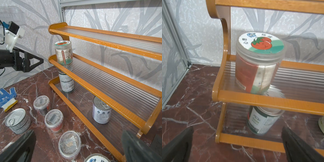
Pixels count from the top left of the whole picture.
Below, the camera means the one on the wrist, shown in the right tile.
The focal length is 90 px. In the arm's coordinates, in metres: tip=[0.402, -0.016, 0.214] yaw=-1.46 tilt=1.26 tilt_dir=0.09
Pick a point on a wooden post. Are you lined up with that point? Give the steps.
Wooden post: pixel (220, 123)
Going straight down, the gripper lands at: (233, 159)
Gap right in the picture ≈ -0.036 m
Gap up in the picture ≈ 0.070 m
Picture right, in the arm's axes = (cos(yaw), sin(yaw)) = (cos(-1.46), sin(-1.46)) = (0.111, -0.994)
Picture up, in the arm's axes = (-sin(yaw), cos(yaw)) = (0.994, 0.111)
Move = gap right × picture right + gap up × picture up = -0.036 × (0.111, -0.994) + 0.070 × (0.994, 0.111) = (0.066, 0.044) m
Target = tip + move = (0.402, -0.016) + (0.066, 0.044) = (0.468, 0.028) m
Distance to move = √(0.066² + 0.044²) = 0.079 m
Lined up (within 0.02 m)? 0.079 ≥ 0.02, so no
